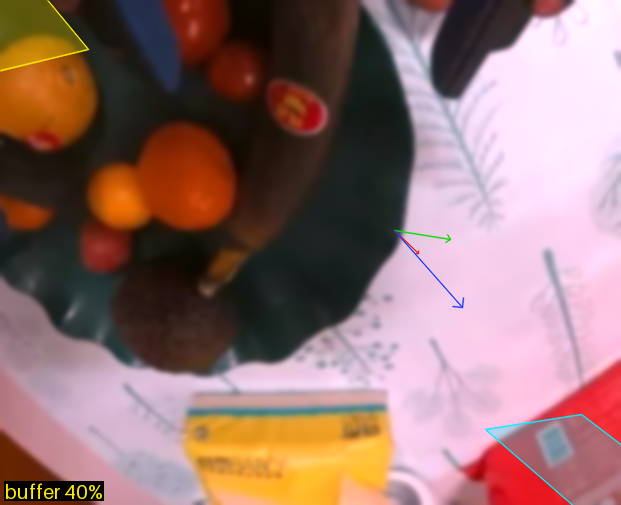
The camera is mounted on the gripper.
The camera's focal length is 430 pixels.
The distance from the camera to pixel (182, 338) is 18.7 cm.
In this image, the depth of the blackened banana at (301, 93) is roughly 15.1 cm.
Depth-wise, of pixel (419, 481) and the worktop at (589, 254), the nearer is the worktop at (589, 254).
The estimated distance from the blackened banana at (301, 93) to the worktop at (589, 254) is 21.1 cm.
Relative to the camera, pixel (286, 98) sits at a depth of 15.4 cm.
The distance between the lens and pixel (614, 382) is 27.6 cm.
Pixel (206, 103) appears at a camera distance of 18.4 cm.
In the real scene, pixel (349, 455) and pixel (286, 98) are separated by 20.7 cm, point to point.
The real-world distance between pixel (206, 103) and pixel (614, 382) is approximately 35.5 cm.
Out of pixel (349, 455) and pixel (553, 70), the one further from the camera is pixel (349, 455).
